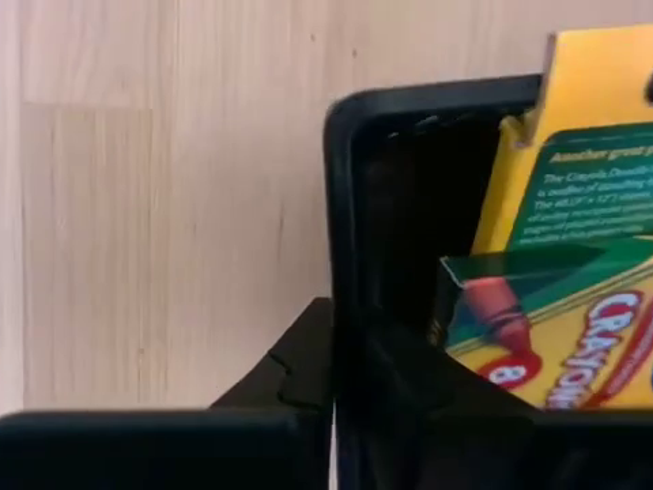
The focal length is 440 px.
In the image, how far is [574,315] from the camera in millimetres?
102

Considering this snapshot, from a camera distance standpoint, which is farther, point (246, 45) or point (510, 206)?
point (246, 45)

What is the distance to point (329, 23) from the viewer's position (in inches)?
5.54

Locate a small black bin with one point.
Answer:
(350, 245)

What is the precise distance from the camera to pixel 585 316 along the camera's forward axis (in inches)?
4.05

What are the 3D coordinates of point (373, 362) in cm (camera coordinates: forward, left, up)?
(8.2, -0.9, -2.2)

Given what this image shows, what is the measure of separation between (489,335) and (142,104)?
12.1 centimetres

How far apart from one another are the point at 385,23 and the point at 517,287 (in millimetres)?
96

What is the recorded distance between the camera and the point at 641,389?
120 millimetres

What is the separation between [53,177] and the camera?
0.447ft

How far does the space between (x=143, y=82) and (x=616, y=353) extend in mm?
153

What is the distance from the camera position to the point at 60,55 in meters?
0.133

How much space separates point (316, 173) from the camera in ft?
0.476

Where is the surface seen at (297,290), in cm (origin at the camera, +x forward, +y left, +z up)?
(14.8, 1.0, -1.5)

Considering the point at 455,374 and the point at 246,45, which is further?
the point at 246,45

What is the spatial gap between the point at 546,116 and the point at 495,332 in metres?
0.047

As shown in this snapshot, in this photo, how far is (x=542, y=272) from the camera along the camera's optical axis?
94mm

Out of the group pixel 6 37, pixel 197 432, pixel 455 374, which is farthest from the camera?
pixel 6 37
